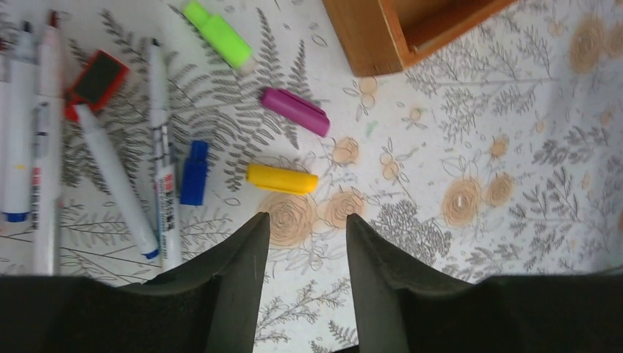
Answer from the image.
If the magenta cap seen at x=294, y=111 and the blue cap seen at x=195, y=172 traded places, would the magenta cap seen at x=294, y=111 then be on the left or right of the blue cap seen at x=195, y=172 in the photo? -> left
Pulling the red cap seen at x=98, y=79 toward the side edge of the photo it's closest to: left or right? -> left
Turning the image 90 degrees counterclockwise, in which half would the neon green cap seen at x=217, y=33 land, bottom or top? -> bottom
To crop the red cap seen at x=98, y=79 out of this picture while leaving the magenta cap seen at x=294, y=111 in, which edge, right or left, should the crop come from? -> left
